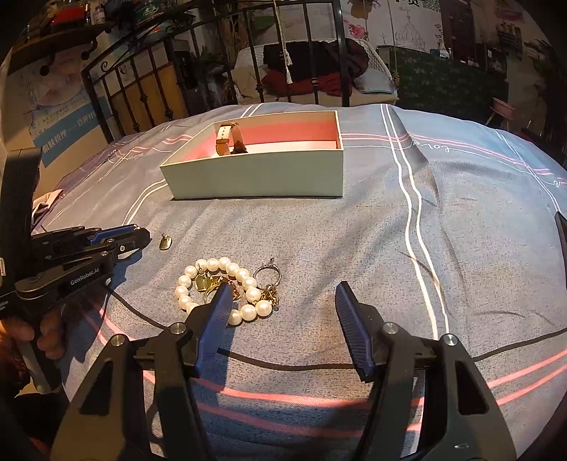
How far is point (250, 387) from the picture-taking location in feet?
0.275

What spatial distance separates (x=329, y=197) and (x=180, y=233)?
14.6cm

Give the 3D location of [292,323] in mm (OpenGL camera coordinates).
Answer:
(5, -52, -114)

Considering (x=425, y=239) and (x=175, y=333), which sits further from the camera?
(x=425, y=239)

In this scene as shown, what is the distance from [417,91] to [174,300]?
2.571m

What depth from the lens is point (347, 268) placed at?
13.6 cm

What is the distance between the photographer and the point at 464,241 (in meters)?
0.134

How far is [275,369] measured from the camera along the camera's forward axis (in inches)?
3.61

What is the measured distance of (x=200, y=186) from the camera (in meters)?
0.224

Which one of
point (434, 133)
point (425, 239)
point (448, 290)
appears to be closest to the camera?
point (448, 290)

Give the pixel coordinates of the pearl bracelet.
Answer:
(213, 264)

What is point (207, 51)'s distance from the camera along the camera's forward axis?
5.142 ft

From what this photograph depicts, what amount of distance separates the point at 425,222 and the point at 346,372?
0.140m

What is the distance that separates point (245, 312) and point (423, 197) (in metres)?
0.182

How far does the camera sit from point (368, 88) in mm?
1111

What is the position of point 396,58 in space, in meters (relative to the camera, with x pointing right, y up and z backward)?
(1.134, 1.695, -1.439)

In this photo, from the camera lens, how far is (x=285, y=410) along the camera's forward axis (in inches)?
2.91

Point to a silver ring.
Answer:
(268, 274)

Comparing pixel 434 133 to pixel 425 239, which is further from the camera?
pixel 434 133
